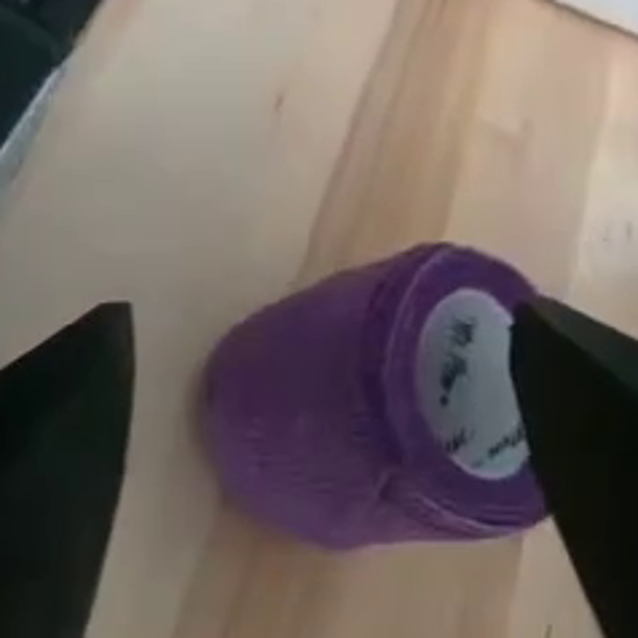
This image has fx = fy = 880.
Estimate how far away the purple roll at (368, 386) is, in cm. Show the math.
Real size ≈ 4.3 cm
Opposite edges: (362, 266), (376, 542)
Apparent size = sqrt((376 - 362)^2 + (542 - 266)^2) = 276 px
Distance from the camera = focal length * real size / apparent size = 880 * 4.3 / 276 = 13.7 cm
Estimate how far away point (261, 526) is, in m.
0.165
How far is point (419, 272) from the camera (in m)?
0.136
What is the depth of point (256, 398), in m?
0.151
